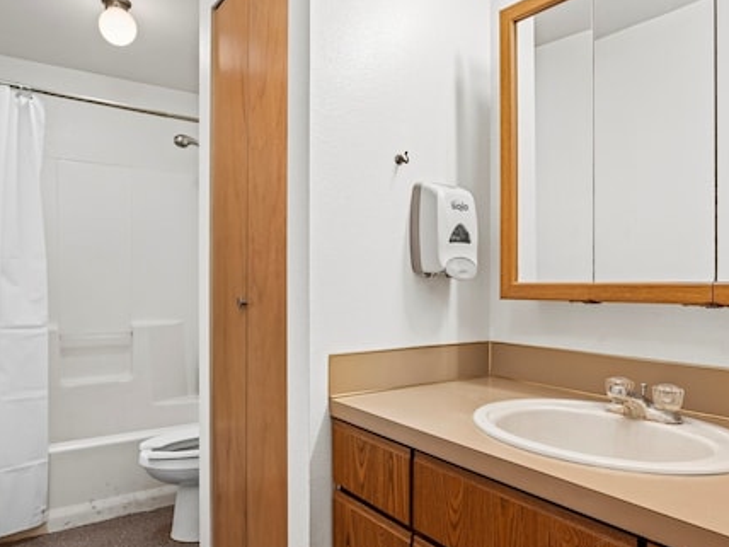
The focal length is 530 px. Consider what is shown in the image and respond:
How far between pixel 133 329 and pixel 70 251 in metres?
0.57

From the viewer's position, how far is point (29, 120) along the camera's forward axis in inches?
102

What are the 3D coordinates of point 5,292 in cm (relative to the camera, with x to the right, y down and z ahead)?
(-166, 9, 245)

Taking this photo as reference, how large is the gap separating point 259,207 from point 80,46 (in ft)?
6.36

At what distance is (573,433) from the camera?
1245mm

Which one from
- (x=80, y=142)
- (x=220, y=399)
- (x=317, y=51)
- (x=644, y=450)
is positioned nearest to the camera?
(x=644, y=450)

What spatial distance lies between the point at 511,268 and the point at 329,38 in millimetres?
818

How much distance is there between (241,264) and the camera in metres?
1.75

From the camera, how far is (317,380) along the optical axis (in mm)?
1367

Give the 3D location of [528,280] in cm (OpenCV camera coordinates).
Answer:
(48, 2, 154)

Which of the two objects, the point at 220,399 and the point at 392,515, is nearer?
the point at 392,515

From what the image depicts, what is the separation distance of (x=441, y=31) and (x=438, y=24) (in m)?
0.02

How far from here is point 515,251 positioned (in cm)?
157

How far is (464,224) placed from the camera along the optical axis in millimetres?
1506

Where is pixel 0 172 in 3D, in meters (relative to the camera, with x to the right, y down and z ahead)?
(-1.69, -0.47, 2.47)

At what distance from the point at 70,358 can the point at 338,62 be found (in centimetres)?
249

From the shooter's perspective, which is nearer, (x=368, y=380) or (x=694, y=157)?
(x=694, y=157)

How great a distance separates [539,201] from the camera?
5.08 feet

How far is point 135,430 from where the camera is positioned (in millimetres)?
3147

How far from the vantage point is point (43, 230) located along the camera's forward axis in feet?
8.71

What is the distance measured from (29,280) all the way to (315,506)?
1.94 meters

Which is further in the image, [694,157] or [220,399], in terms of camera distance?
[220,399]

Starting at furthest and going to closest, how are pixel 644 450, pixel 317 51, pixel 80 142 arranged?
pixel 80 142
pixel 317 51
pixel 644 450
